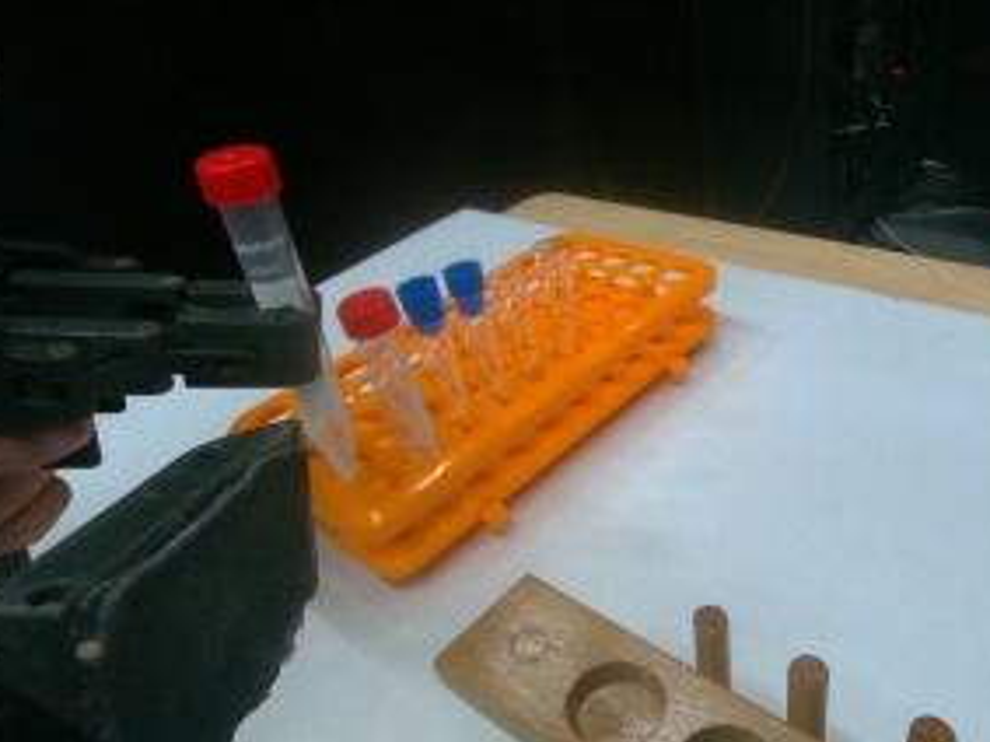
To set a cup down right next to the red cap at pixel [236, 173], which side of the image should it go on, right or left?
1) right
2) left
2
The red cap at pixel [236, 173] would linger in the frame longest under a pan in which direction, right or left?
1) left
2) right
1
